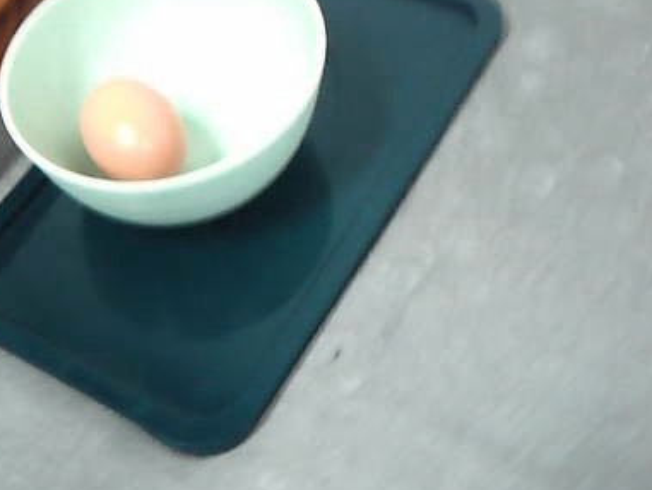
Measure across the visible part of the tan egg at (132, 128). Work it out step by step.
True size: about 4.2 cm
Edge pixels: (81, 128), (182, 128)
Apparent size = 182 - 81 = 101 px
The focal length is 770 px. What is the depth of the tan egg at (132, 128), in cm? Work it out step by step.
Distance = focal length * true size / apparent size = 770 * 4.2 / 101 = 32.0 cm
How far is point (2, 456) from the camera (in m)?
0.313
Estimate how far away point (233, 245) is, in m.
0.339
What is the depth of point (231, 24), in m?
0.346
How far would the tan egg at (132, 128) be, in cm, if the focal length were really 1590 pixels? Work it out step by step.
Distance = focal length * true size / apparent size = 1590 * 4.2 / 101 = 66.1 cm
